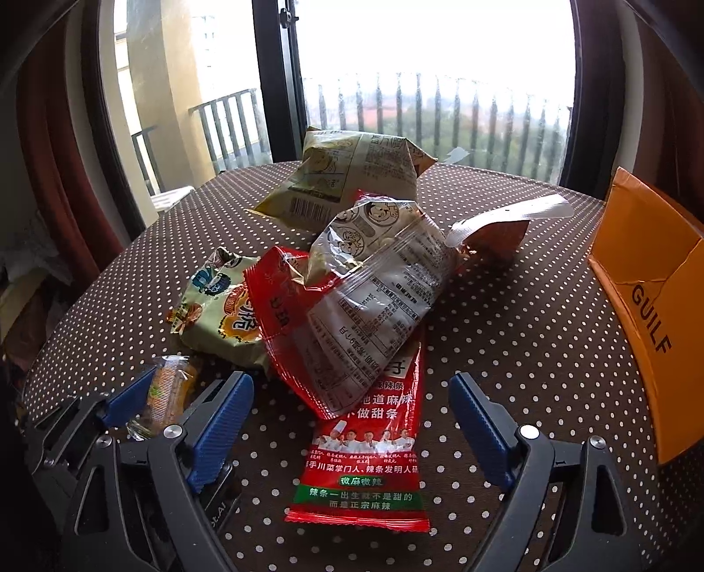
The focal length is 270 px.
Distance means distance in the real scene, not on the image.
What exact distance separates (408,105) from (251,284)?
1.866 m

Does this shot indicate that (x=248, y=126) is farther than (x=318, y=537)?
Yes

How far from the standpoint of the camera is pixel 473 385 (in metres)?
0.092

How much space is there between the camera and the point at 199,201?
1.193 feet

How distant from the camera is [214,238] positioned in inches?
10.50

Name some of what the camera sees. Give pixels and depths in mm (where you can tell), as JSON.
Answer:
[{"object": "orange cardboard box", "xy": [650, 308]}, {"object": "red printed snack packet", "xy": [361, 461], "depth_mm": 107}]

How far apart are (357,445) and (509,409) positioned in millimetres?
83

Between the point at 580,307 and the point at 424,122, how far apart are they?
1.815m

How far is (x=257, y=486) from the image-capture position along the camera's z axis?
104 mm

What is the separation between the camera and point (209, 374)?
149 mm

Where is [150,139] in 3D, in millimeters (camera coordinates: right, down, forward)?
(-1782, -1448, 1571)

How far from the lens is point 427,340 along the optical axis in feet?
0.523

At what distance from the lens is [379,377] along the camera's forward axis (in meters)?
0.134

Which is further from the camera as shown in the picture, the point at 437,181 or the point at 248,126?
the point at 248,126

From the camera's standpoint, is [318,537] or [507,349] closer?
[318,537]

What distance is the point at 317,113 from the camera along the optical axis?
1.588 meters

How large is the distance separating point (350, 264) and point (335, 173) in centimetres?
10.3

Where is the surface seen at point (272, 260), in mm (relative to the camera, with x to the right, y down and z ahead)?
(-44, -24, 143)
